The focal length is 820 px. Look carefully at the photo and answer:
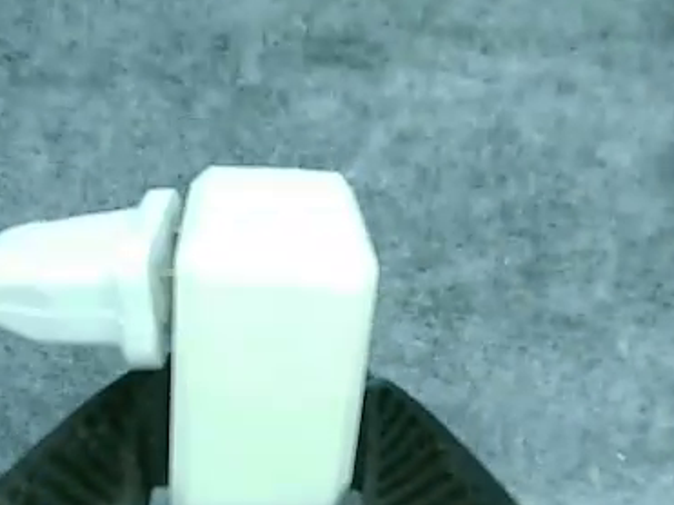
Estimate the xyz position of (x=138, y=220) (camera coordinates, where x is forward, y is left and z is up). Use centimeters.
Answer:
(11.1, 2.7, 0.4)

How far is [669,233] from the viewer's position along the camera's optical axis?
16.3cm

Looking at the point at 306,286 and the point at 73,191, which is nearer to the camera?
the point at 306,286

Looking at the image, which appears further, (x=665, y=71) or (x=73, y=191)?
(x=73, y=191)

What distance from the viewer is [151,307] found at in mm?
105

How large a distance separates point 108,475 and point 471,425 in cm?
9.2

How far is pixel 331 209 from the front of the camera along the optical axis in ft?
0.365

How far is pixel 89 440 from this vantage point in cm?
10.5

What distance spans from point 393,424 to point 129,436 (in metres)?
0.036

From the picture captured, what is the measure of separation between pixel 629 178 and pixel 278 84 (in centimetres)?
7.3

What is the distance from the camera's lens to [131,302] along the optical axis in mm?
105

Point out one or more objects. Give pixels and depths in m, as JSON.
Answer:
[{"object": "white two-prong plug", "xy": [64, 287], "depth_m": 0.109}, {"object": "white outlet socket", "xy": [269, 327], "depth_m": 0.101}]

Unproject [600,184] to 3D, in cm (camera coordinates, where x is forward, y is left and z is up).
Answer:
(16.4, -5.2, 1.3)

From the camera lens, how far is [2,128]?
18.2 centimetres

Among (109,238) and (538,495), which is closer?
(109,238)

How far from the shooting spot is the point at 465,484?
10.3 centimetres

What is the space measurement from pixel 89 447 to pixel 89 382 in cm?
8.4

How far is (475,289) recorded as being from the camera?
6.69 inches
